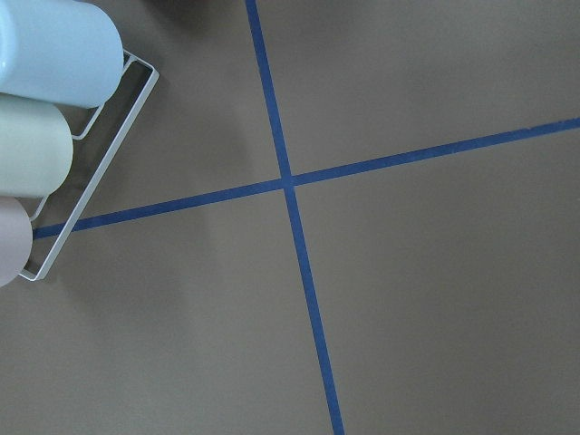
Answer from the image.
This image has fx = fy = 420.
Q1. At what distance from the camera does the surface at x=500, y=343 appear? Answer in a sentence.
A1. The camera sees the surface at x=500, y=343 at a depth of 400 millimetres.

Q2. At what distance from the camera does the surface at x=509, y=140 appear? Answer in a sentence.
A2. The camera sees the surface at x=509, y=140 at a depth of 402 millimetres.

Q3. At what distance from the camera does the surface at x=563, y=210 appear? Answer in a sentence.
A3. The camera sees the surface at x=563, y=210 at a depth of 401 millimetres.

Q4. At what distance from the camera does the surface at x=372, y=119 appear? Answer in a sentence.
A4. The camera sees the surface at x=372, y=119 at a depth of 402 millimetres.

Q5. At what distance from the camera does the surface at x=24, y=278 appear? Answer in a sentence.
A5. The camera sees the surface at x=24, y=278 at a depth of 400 millimetres.

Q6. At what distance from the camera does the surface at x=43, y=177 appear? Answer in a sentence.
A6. The camera sees the surface at x=43, y=177 at a depth of 301 millimetres.

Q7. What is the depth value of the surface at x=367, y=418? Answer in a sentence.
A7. By my estimate, the surface at x=367, y=418 is 399 millimetres from the camera.

